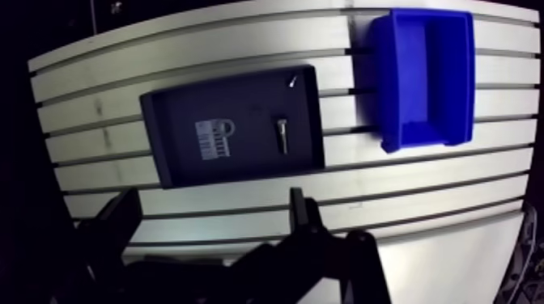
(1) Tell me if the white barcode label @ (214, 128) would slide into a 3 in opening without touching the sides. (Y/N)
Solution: Y
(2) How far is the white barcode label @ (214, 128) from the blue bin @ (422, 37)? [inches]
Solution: 11.5 in
